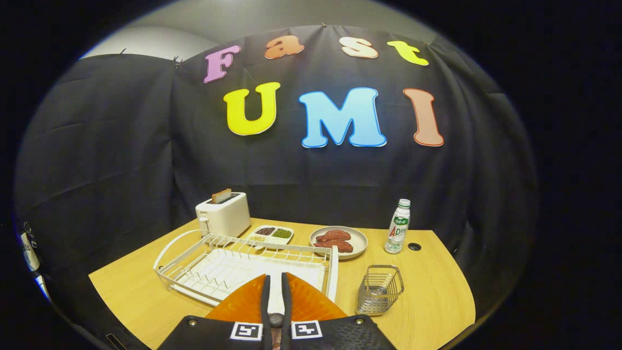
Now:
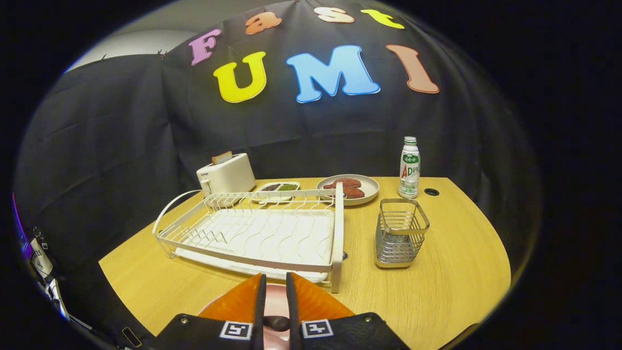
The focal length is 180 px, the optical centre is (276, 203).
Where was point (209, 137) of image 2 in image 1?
[208, 165]
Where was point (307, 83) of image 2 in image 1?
[315, 127]
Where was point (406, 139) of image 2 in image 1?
[401, 202]
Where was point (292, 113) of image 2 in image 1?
[296, 156]
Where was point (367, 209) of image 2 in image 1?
[354, 264]
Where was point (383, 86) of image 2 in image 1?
[390, 138]
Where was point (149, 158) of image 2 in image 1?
[147, 175]
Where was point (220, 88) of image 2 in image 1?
[228, 116]
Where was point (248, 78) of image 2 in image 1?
[257, 111]
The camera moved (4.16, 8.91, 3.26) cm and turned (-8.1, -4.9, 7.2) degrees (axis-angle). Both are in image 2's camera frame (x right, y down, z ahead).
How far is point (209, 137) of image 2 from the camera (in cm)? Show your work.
Match in image 1: (208, 165)
Lens distortion: too large to triangulate
Depth ≈ 86.3 cm
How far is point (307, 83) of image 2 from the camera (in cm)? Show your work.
Match in image 1: (315, 127)
Lens distortion: too large to triangulate
Depth ≈ 57.3 cm
